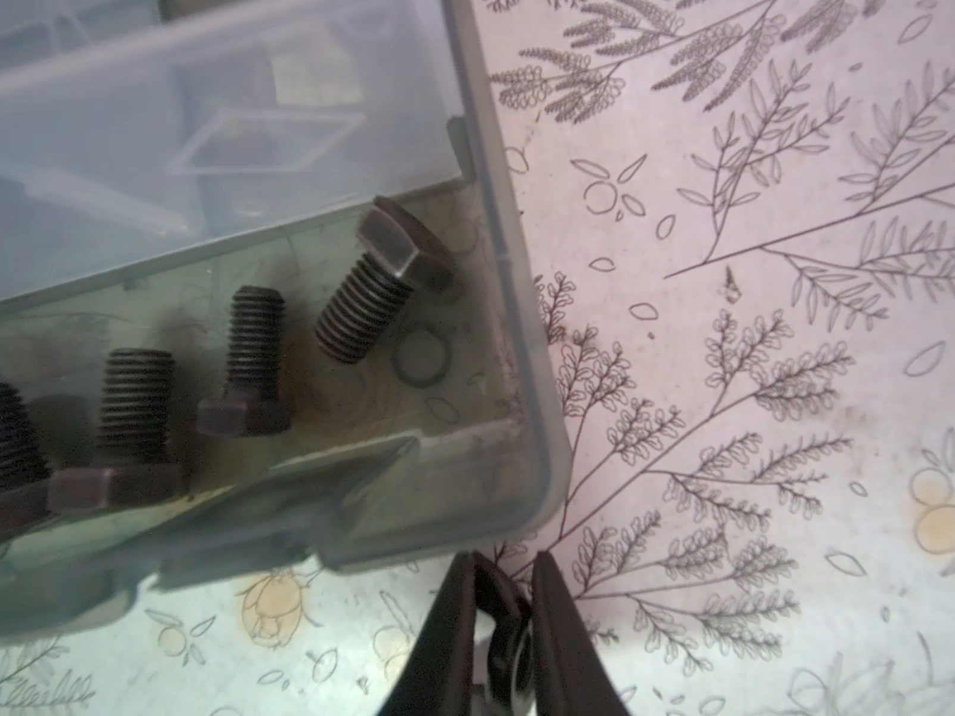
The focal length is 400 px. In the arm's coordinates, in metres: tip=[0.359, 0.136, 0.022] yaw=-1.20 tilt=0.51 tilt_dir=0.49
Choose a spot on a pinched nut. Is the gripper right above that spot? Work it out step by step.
Pinched nut: pixel (505, 657)
Going straight down, the gripper lands at: (501, 565)
Gap right in the picture ≈ 0.002 m
Gap up in the picture ≈ -0.014 m
Picture right, in the arm's axes = (cos(yaw), sin(yaw)) = (cos(-1.20), sin(-1.20)) = (0.362, -0.932)
Picture up, in the arm's axes = (-sin(yaw), cos(yaw)) = (0.932, 0.362)
Move = gap right × picture right + gap up × picture up = 0.002 × (0.362, -0.932) + (-0.014) × (0.932, 0.362) = (-0.012, -0.007) m
New position = tip + move = (0.359, 0.136) + (-0.012, -0.007) = (0.347, 0.129) m
Length of the move = √((-0.012)² + (-0.007)²) = 0.014 m
Lined up (within 0.02 m)? 0.014 < 0.02, so yes
